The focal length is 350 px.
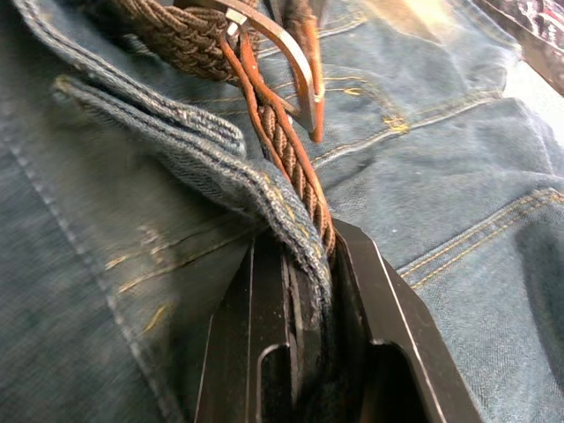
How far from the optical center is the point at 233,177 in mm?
75

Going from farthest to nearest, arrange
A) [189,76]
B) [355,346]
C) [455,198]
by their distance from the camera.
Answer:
1. [455,198]
2. [189,76]
3. [355,346]

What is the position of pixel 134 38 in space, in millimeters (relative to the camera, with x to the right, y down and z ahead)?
(-51, -60, 118)

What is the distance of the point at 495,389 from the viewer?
0.120 meters

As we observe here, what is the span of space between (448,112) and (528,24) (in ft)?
1.051

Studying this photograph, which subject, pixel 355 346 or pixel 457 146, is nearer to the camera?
pixel 355 346

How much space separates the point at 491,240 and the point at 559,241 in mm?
53

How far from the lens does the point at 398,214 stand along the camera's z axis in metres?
0.146

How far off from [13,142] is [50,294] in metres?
0.048

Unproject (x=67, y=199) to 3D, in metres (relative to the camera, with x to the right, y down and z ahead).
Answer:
(-0.061, -0.003, 0.097)

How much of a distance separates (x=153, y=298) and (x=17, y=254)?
35 millimetres

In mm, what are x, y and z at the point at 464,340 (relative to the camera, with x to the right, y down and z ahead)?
(68, 49, 127)

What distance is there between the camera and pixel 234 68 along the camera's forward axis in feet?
0.333

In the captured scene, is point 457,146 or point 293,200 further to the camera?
point 457,146

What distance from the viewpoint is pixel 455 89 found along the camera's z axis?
243 millimetres

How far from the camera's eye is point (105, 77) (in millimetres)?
83

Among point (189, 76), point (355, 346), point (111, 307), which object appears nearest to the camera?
point (355, 346)

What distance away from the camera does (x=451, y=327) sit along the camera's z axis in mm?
127

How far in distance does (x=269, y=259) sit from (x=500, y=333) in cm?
12.0

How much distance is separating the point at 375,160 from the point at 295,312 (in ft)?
0.361

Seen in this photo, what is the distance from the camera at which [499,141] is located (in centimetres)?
22.0

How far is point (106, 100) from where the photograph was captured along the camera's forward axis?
8.6cm

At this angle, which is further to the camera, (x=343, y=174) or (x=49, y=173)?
(x=343, y=174)
